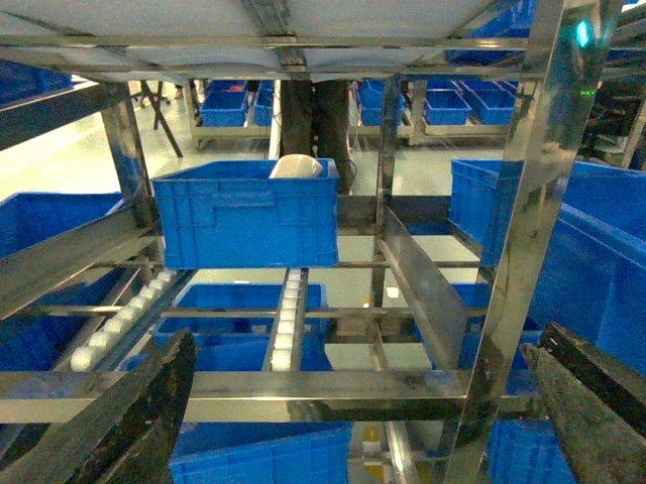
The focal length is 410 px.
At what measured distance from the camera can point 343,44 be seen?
1.623 feet

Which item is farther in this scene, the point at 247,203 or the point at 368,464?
the point at 368,464

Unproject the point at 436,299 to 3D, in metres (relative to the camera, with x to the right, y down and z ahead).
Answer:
(0.152, 0.069, 0.592)

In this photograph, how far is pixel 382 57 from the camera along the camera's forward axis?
0.634 metres

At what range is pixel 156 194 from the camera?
68.8 cm

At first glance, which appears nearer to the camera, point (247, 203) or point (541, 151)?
point (541, 151)

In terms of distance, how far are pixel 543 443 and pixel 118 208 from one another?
3.427 ft

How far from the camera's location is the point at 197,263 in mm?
737

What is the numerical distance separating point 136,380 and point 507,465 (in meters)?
0.804

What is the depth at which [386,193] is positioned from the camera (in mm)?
1110

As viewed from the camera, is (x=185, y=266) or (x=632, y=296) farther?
(x=185, y=266)

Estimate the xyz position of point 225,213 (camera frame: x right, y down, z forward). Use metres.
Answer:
(-0.180, -0.066, 0.700)

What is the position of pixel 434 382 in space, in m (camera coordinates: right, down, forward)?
(0.111, 0.141, 0.440)

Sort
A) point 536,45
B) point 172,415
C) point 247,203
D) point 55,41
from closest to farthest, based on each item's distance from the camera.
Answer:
1. point 172,415
2. point 536,45
3. point 55,41
4. point 247,203

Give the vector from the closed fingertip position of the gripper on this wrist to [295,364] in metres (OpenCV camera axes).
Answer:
(-0.052, 0.112, 0.391)

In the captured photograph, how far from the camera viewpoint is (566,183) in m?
0.309

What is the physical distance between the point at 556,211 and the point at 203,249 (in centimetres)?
56.9

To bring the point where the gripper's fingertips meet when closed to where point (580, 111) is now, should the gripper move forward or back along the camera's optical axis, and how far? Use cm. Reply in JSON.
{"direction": "forward", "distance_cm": 18.3}

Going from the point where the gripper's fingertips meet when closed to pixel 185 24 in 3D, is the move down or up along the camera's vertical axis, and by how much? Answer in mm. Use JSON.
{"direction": "up", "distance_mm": 259}

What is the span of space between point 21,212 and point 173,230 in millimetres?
768

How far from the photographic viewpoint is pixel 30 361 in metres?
0.893

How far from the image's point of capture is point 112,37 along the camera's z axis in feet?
1.540

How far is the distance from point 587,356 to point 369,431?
119.0 centimetres

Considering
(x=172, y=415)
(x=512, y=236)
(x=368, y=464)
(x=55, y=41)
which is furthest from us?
(x=368, y=464)

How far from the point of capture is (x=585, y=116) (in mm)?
285

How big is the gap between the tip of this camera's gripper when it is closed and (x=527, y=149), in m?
0.258

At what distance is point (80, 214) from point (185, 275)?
611mm
